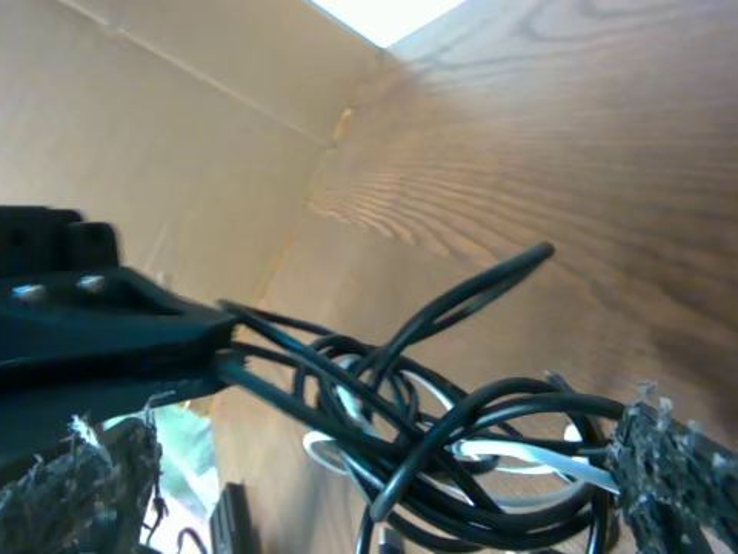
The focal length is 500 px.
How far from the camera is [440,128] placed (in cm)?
58.0

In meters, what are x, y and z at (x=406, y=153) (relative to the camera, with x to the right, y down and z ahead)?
(0.049, -0.159, 0.640)

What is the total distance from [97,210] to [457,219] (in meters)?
0.690

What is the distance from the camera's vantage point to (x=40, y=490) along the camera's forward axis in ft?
0.226

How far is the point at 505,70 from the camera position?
0.503 metres

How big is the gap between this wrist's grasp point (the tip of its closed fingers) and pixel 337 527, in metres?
0.386

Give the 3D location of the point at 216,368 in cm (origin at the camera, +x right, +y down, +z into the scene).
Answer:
(-4.1, 2.5, 13.4)

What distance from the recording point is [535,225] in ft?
1.206

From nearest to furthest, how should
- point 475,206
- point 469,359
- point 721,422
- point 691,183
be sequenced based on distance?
point 721,422, point 691,183, point 469,359, point 475,206

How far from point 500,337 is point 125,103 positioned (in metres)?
0.788

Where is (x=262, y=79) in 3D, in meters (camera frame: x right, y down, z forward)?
(-0.197, -0.365, 0.917)

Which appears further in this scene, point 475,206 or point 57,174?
point 57,174

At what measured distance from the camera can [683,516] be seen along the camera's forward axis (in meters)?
0.066

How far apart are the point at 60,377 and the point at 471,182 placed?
0.398 m

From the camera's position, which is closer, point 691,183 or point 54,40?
point 691,183

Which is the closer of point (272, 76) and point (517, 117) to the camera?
point (517, 117)

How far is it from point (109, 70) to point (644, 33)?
2.663 ft

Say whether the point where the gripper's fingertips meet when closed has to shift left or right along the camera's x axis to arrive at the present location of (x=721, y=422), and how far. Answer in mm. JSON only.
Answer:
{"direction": "right", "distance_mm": 150}

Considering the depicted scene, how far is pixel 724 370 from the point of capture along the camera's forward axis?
217 mm

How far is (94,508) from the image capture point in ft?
0.249

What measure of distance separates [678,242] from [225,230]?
0.820m

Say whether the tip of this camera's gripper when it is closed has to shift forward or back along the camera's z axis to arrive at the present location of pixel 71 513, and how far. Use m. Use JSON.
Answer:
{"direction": "back", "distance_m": 0.025}

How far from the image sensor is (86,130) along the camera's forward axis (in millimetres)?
837

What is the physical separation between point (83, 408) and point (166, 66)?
0.870m

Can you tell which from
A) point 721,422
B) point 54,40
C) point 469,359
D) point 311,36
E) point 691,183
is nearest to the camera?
point 721,422

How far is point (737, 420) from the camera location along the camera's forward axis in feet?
0.675

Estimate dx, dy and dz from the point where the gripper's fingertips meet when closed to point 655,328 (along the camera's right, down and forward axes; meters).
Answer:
(0.147, -0.008, 0.159)
